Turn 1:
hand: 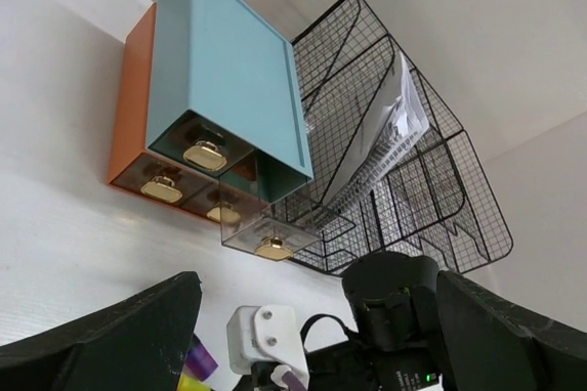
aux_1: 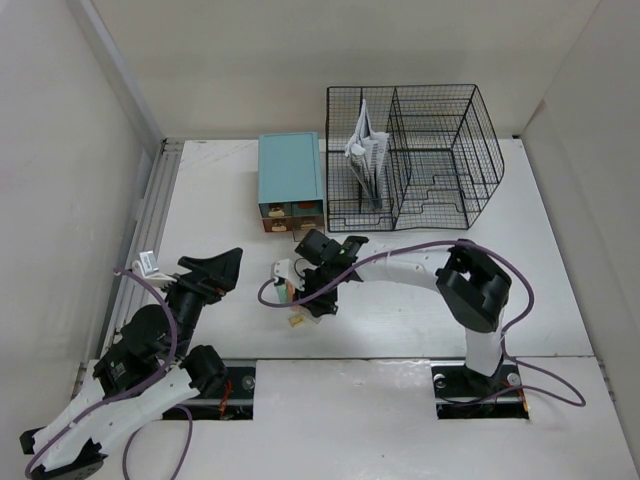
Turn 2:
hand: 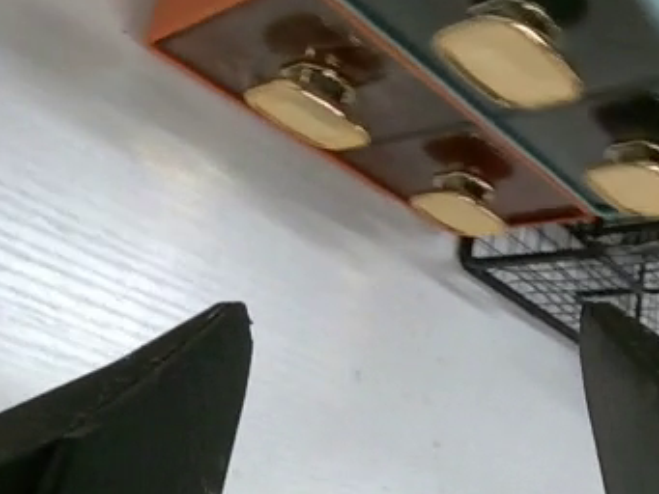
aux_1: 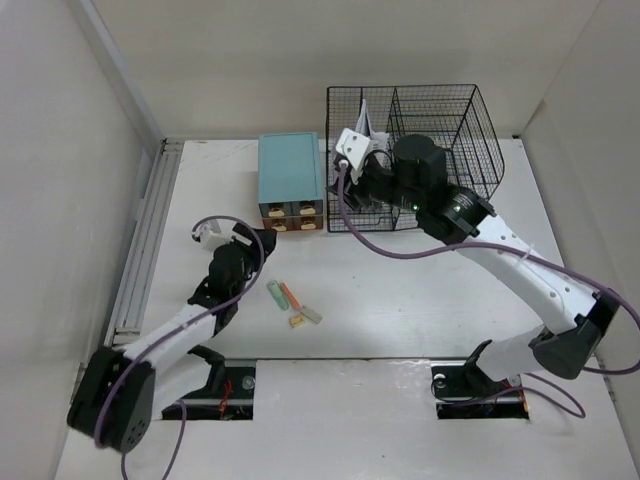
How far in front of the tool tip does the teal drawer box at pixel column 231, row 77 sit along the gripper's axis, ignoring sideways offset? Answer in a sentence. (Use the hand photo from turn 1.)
The approach-axis offset between the TCP and the teal drawer box at pixel column 231, row 77 is 299 mm.

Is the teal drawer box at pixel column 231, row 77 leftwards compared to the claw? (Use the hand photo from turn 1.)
Yep

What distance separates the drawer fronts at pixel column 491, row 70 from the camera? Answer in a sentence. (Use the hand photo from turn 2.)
The z-distance from the camera to the drawer fronts at pixel column 491, row 70 is 186 mm.

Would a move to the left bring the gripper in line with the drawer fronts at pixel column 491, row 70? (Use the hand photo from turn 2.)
Nope

